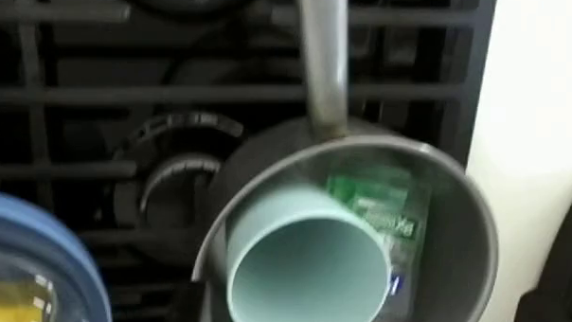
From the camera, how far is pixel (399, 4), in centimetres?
46.9 cm
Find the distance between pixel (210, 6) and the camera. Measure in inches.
17.4 in
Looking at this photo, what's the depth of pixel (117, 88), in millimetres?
439 mm
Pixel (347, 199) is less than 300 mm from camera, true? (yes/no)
no
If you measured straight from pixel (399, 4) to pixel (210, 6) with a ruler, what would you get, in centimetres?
12.4 cm
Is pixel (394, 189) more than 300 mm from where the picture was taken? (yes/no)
yes
